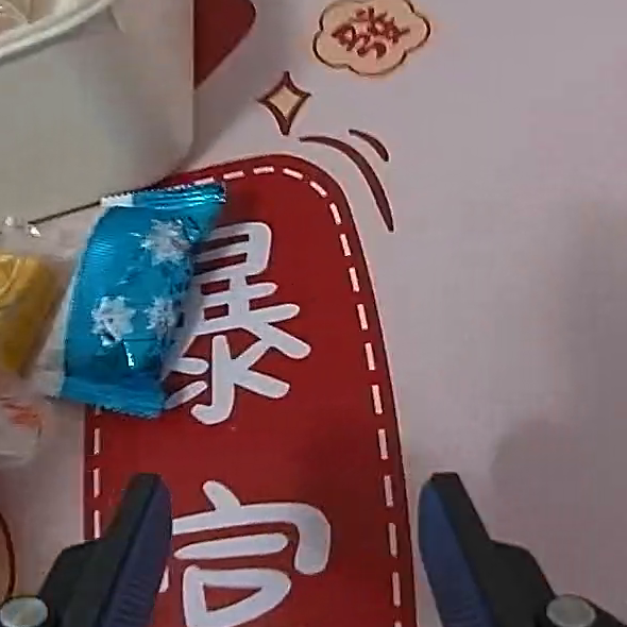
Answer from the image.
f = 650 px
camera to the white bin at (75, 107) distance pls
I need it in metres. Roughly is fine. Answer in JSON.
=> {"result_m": 0.19}
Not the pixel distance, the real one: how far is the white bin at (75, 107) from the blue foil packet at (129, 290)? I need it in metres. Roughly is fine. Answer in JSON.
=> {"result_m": 0.06}
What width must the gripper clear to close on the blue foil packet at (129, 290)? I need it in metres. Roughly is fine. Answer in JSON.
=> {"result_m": 0.04}
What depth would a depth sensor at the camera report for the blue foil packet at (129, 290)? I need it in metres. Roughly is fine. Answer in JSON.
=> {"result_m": 0.19}
